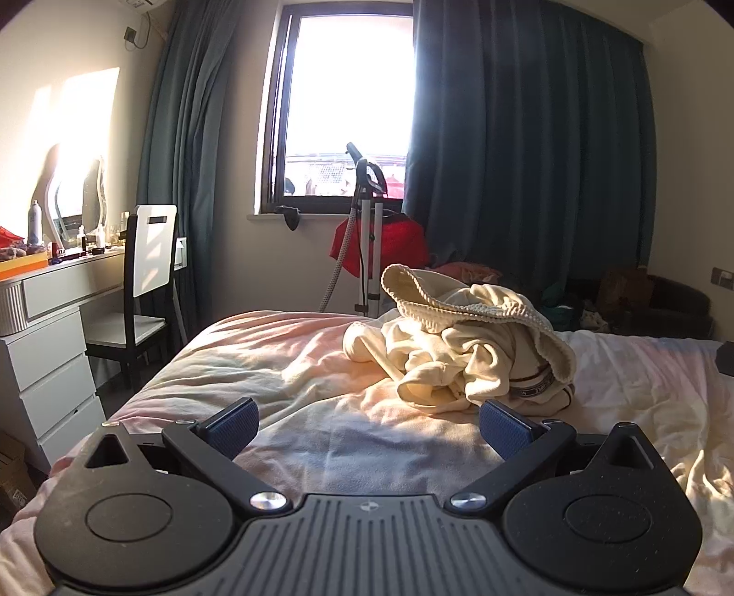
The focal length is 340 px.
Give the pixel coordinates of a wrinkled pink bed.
<285, 367>

